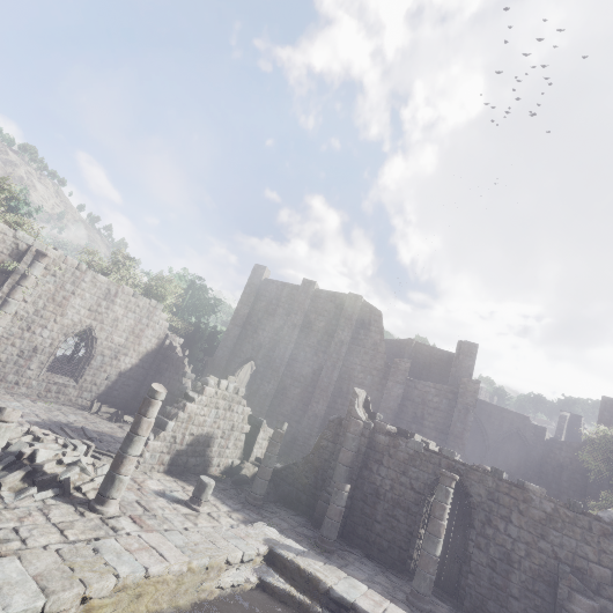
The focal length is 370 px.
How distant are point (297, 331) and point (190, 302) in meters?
17.3

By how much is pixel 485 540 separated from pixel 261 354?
2094cm

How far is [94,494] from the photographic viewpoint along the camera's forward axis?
11.0 metres

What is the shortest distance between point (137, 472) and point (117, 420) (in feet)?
24.1

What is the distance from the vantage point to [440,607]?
12.5 m

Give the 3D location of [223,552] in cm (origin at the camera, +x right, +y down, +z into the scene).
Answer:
(-207, 619, 978)

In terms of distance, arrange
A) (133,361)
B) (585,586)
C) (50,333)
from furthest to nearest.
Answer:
(133,361) → (50,333) → (585,586)

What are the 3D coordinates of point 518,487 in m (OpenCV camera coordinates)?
(7.86, 6.67, 13.83)

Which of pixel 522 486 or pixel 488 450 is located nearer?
pixel 522 486

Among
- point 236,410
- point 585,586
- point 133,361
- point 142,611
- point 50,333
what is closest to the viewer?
point 142,611

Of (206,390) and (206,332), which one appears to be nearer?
(206,390)

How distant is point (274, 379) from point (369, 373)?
24.8 ft

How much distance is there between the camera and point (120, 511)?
10532 mm

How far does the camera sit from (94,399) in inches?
844

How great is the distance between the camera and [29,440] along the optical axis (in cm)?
1119

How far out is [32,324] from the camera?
1899cm

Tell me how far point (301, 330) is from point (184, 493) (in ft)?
60.7

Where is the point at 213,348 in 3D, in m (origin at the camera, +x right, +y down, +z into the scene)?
(-8.70, 3.94, 35.40)

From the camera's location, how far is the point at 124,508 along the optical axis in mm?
10810

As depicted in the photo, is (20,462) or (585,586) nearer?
(20,462)

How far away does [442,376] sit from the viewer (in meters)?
36.5

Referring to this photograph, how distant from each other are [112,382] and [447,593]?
20.0 m

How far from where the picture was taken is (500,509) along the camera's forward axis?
13.8 meters
